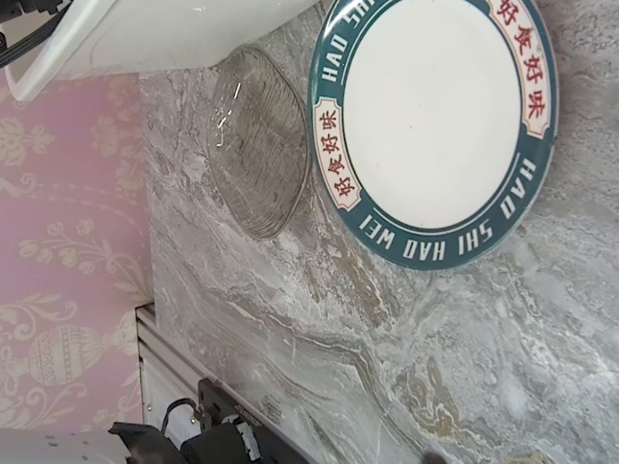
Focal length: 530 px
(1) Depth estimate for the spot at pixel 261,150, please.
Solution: Roughly 469 mm from the viewpoint.
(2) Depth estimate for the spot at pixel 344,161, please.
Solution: Roughly 377 mm from the viewpoint.
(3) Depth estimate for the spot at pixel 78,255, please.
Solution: Roughly 730 mm from the viewpoint.
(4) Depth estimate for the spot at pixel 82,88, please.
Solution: Roughly 686 mm from the viewpoint.
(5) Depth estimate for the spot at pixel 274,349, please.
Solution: Roughly 505 mm from the viewpoint.
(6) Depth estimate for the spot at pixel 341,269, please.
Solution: Roughly 413 mm from the viewpoint.
